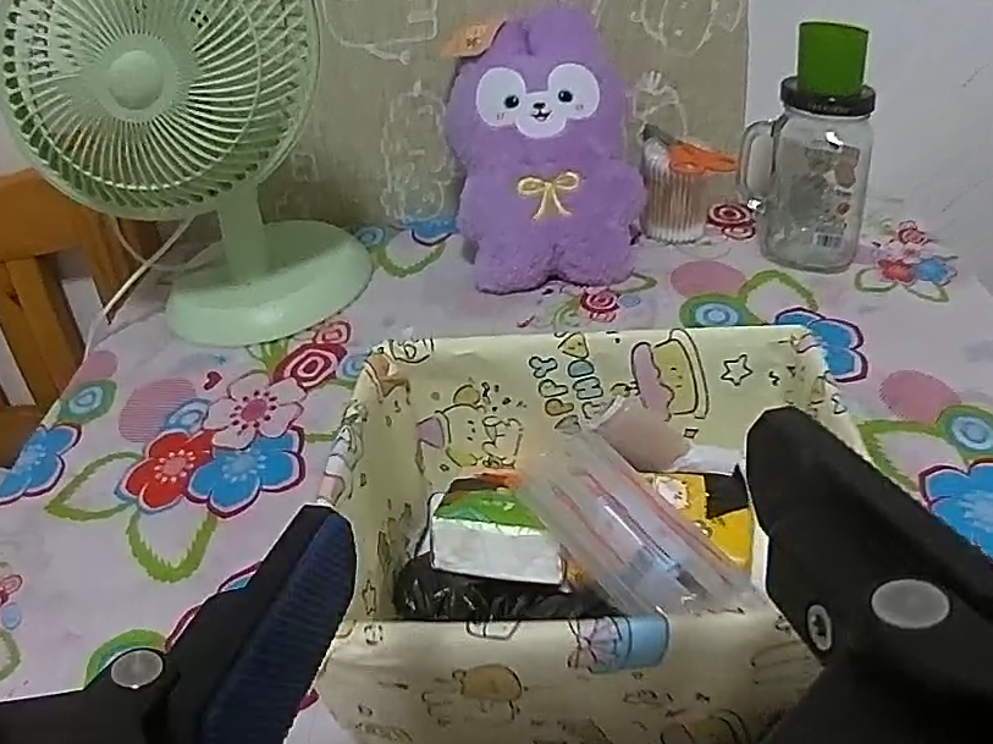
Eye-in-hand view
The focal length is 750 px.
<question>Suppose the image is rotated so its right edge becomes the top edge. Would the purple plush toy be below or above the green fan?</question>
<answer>above</answer>
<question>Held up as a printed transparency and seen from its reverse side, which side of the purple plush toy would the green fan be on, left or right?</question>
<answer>right</answer>
